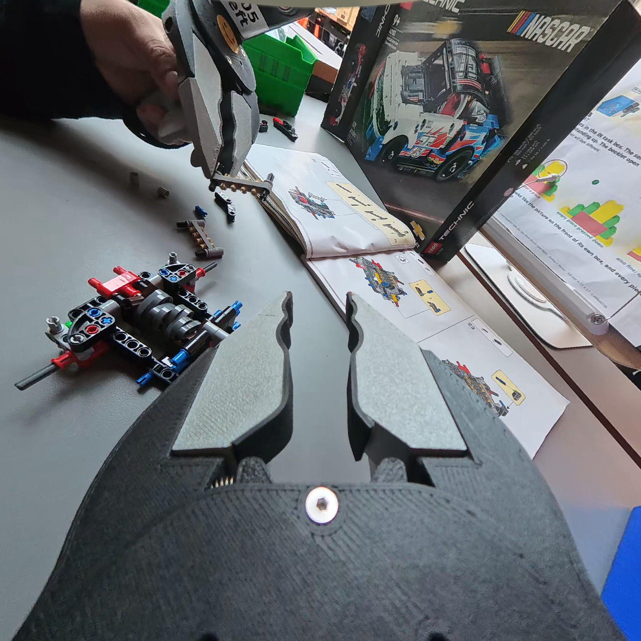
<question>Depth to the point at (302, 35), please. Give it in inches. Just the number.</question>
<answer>36.7</answer>
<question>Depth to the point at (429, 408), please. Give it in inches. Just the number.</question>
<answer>2.9</answer>
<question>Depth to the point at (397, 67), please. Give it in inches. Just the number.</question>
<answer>17.7</answer>
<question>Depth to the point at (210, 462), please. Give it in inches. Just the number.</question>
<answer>2.4</answer>
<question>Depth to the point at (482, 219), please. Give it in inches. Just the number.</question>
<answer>14.4</answer>
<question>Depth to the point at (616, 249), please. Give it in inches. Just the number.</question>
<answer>12.3</answer>
